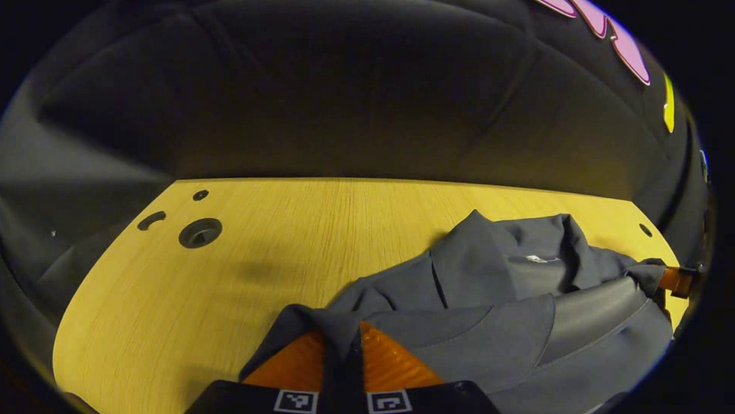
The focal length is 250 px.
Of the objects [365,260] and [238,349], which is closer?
[238,349]

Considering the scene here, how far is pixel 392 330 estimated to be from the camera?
14.1 centimetres

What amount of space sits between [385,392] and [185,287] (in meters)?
0.190

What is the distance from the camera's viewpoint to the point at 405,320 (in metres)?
0.148

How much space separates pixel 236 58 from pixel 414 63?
0.168 meters

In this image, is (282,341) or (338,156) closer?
(282,341)

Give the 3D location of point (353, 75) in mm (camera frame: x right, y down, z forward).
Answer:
(-10, -142, 201)

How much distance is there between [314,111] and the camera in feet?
0.758

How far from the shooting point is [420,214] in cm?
26.5

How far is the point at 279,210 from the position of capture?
0.844ft

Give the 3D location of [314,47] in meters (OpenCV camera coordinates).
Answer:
(-0.042, -0.164, 0.173)

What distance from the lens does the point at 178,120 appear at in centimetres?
20.9

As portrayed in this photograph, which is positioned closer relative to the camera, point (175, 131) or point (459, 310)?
point (459, 310)

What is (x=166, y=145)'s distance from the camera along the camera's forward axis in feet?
0.768

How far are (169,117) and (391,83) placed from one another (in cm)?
25.8

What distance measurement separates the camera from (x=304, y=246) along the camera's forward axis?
214 millimetres

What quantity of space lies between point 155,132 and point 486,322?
420 millimetres
